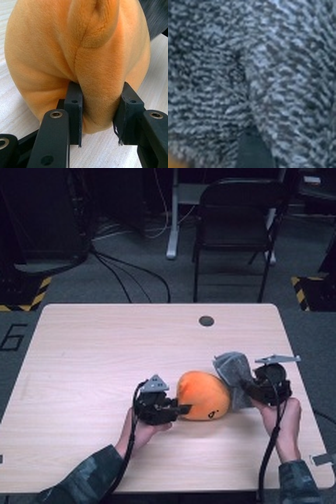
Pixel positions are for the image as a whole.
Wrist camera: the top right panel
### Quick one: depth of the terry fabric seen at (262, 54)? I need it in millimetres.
Approximately 84 millimetres.

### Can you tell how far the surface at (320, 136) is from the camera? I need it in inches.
Approximately 3.1 inches.

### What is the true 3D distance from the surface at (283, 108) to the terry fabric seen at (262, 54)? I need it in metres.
Approximately 0.013 metres.

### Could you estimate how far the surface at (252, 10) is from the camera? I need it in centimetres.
Approximately 8.6 centimetres.

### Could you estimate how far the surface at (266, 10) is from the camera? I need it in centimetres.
Approximately 8.4 centimetres.

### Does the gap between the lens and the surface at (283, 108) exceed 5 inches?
No.

